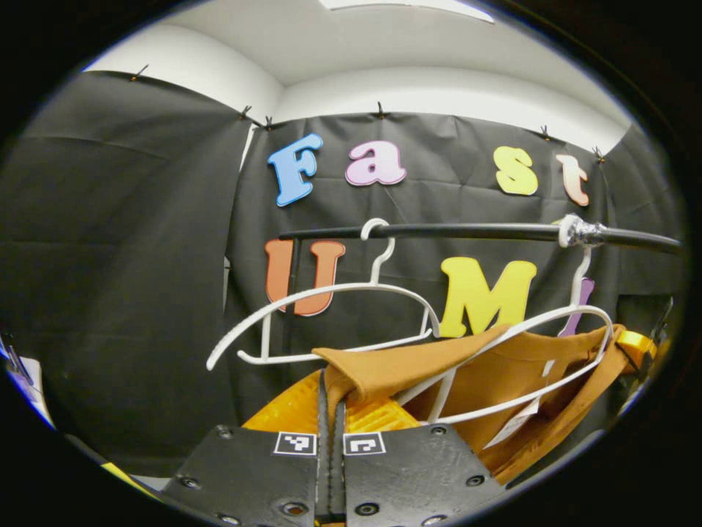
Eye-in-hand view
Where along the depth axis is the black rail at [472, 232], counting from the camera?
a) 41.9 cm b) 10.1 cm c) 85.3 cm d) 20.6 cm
d
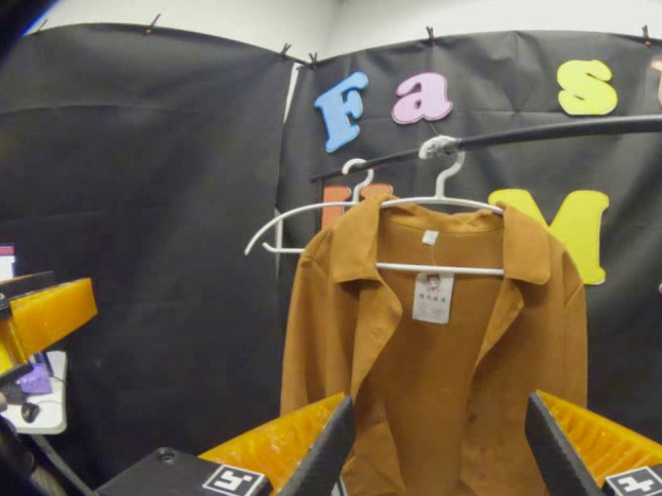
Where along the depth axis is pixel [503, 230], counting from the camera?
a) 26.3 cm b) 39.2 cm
b
